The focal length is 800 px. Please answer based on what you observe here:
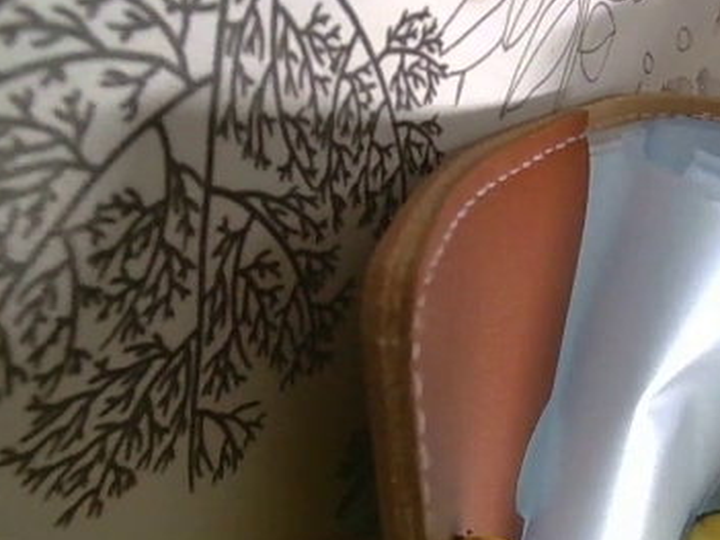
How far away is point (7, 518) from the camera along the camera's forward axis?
2.10 inches

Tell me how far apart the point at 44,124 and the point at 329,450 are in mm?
46

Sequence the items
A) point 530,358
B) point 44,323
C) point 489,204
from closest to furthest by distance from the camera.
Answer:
point 44,323 < point 489,204 < point 530,358

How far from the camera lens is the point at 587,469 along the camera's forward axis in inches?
4.31

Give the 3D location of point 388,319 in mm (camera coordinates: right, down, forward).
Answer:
(3, 4, 67)

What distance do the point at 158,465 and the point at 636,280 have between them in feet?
0.22

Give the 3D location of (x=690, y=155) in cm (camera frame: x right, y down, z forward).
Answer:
(4.4, -1.5, 10.3)

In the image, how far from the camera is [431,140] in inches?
3.01

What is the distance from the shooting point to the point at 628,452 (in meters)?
0.11

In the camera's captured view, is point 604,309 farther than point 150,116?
Yes

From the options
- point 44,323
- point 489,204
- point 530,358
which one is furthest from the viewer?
point 530,358

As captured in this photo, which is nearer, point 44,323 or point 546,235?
point 44,323

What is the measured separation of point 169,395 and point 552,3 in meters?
0.06

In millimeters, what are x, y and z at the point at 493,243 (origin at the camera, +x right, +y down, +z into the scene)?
(14, -3, 81)

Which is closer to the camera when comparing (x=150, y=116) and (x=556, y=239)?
(x=150, y=116)

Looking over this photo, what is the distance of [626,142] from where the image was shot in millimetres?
101

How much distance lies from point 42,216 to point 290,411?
0.03 metres

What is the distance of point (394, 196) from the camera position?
2.95 inches

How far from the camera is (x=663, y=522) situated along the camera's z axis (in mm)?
119

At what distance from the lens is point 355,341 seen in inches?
3.07

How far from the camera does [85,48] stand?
0.05 meters

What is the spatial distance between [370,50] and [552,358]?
0.182 feet

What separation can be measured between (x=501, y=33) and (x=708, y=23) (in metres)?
0.07
